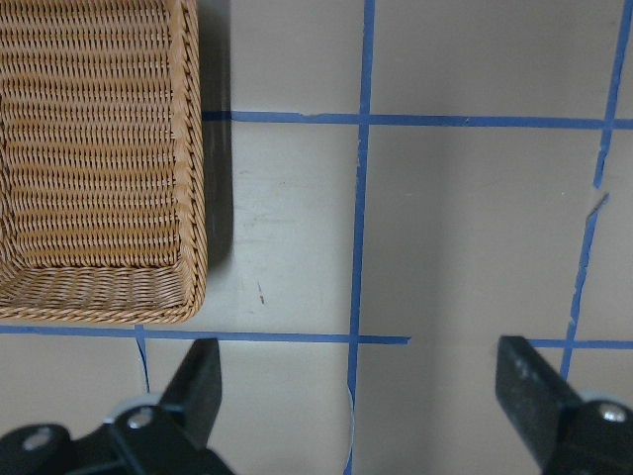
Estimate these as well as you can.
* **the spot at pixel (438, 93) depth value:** 17.5 inches.
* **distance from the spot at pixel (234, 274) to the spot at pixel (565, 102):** 14.7 inches.
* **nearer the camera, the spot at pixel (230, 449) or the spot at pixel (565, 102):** The spot at pixel (565, 102).
